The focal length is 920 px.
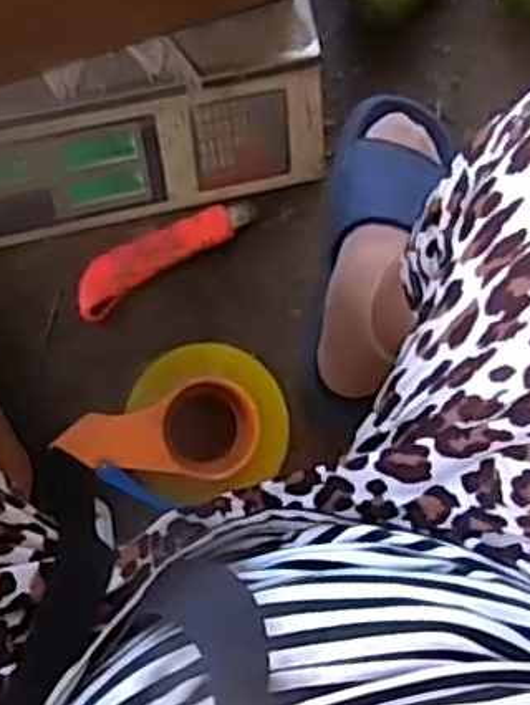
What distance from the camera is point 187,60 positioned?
0.672m

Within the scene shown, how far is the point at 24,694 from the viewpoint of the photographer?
0.350 m

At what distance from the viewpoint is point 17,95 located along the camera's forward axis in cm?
67.1

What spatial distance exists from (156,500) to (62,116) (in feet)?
0.971

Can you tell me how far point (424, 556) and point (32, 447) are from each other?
1.375ft

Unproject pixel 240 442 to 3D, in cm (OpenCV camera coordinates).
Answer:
(-1.9, 7.2, 72.0)

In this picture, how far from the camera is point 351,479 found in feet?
1.423

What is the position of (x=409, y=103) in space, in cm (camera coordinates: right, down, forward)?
(11.9, -20.4, 78.0)

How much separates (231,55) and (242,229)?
0.143m

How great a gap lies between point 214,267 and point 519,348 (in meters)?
0.421

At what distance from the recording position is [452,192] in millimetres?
466

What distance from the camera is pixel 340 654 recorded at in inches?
12.35

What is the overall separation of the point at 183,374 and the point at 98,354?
8.0 centimetres

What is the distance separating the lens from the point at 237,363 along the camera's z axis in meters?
0.724

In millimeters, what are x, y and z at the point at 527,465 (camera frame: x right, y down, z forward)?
(111, 49, 392)

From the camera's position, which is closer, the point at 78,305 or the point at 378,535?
the point at 378,535

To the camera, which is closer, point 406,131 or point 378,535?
point 378,535

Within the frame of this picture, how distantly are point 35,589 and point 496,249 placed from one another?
0.790ft

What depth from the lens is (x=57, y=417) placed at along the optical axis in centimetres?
72.2

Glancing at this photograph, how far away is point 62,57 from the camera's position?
0.663 m
